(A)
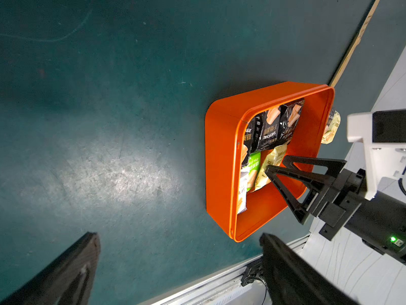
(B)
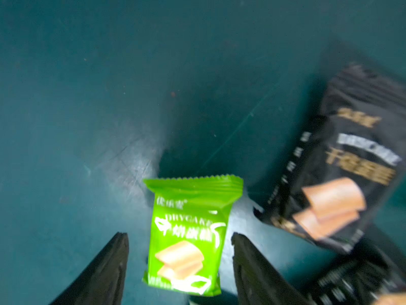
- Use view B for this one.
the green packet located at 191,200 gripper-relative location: right: 0.2 in, then up: 0.9 in, then forward: 0.3 in
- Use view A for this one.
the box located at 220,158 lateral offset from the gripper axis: right: 1.8 in
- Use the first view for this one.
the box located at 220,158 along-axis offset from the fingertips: 4.3 in
